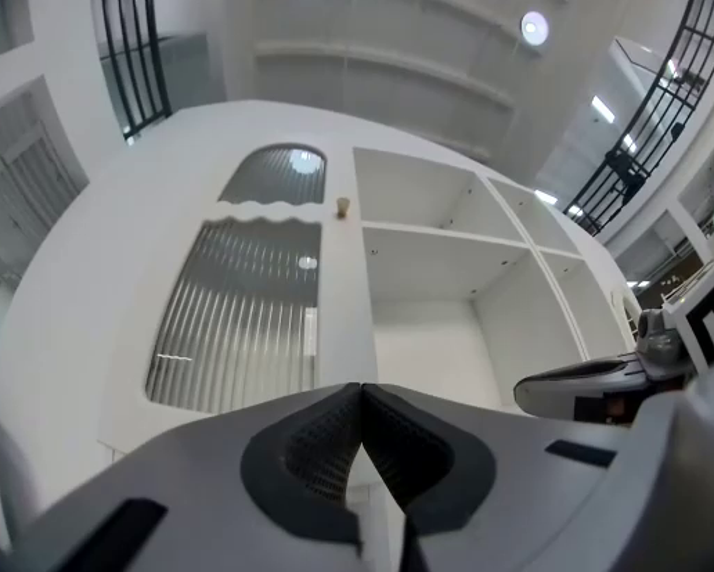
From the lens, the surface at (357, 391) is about 10 cm away.
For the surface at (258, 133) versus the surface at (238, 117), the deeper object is the surface at (238, 117).
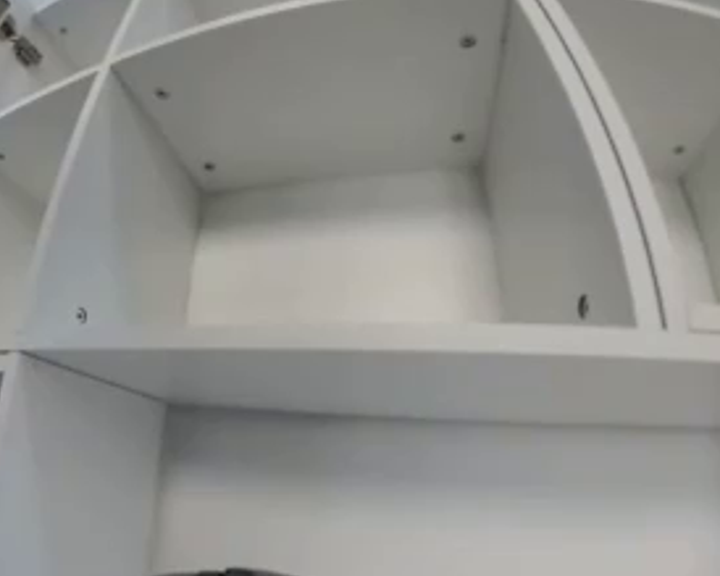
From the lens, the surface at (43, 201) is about 52 cm away.
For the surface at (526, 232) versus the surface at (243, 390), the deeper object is the surface at (526, 232).
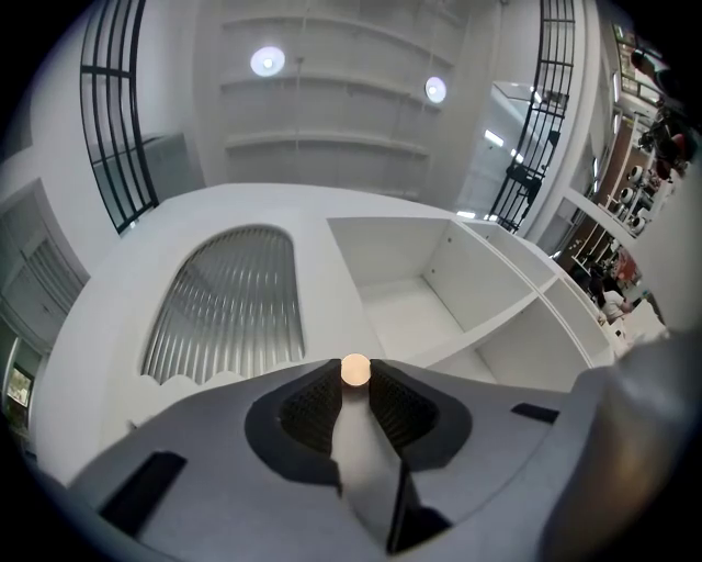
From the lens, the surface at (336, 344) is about 13 cm away.
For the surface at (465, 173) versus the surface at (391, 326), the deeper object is the surface at (465, 173).
